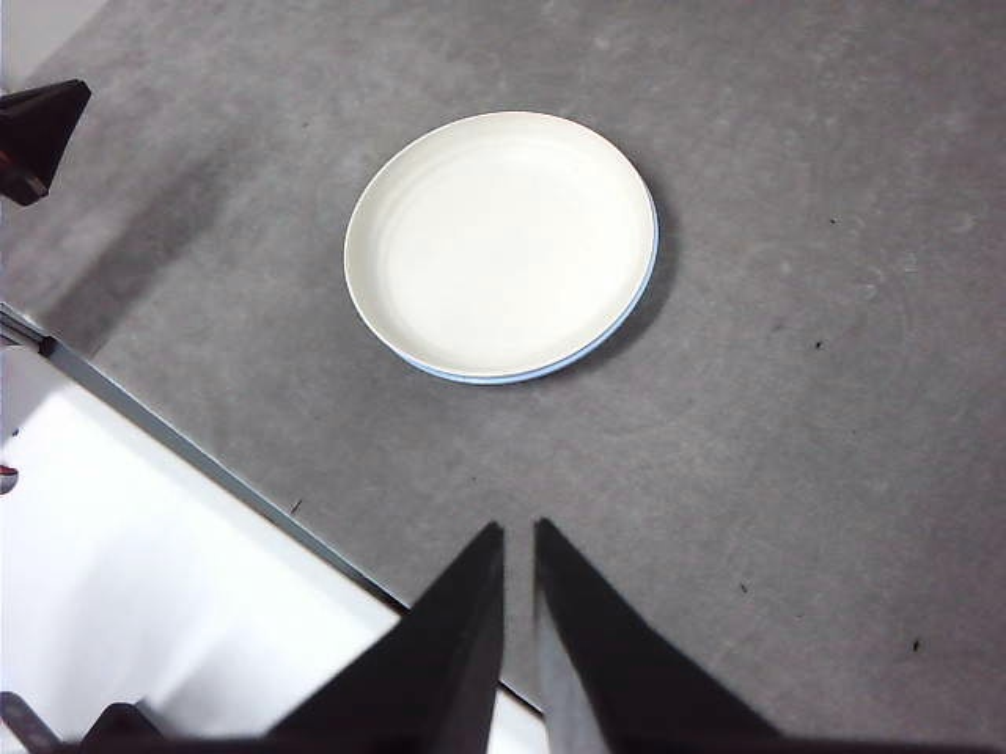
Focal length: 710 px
Q1. What distance separates the white plate at pixel (499,241) from the camera? Tell me briefly.
A1. I'd estimate 483 millimetres.

Q2. Looking at the white plate at pixel (499,241), how wide is it? Tell me briefly.
A2. Around 210 millimetres, I'd say.

Q3. Find the real distance, not the image one, between the white plate at pixel (499,241) and the blue plate at pixel (629,308). Tell me briefly.
A3. Approximately 110 millimetres.

Q4. So how far away from us is the blue plate at pixel (629,308) in this picture? Tell me briefly.
A4. 428 millimetres from the camera.

